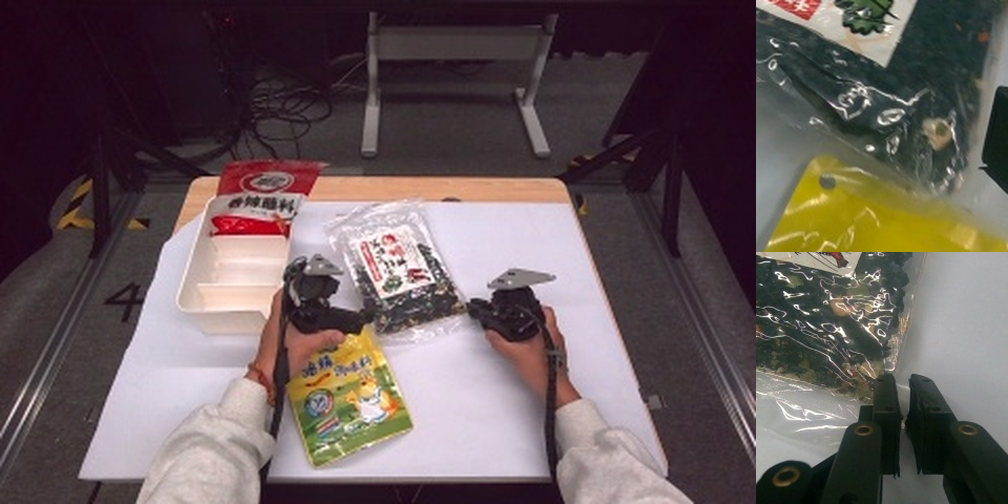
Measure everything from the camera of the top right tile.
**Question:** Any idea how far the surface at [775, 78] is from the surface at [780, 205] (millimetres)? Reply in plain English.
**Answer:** Close to 51 millimetres.

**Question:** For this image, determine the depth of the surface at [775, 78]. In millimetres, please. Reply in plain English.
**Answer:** About 135 millimetres.

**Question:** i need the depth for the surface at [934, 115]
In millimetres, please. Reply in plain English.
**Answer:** Estimated at 143 millimetres.

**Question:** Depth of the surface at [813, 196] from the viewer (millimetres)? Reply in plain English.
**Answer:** That's 129 millimetres.

